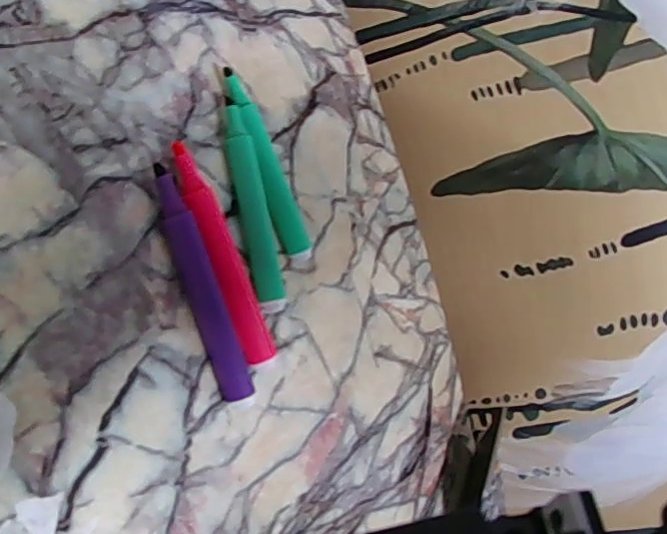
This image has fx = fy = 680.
Input: Can you tell how far the point at 118,61 is from the camera, in centimeters?
Output: 29.8 cm
Input: From the camera's point of view, is the point at 628,445 or the point at 200,399 farther away?
Output: The point at 628,445
Input: Along the viewing direction, how far away is the point at 385,170, in centimeters?
Output: 60.2 cm
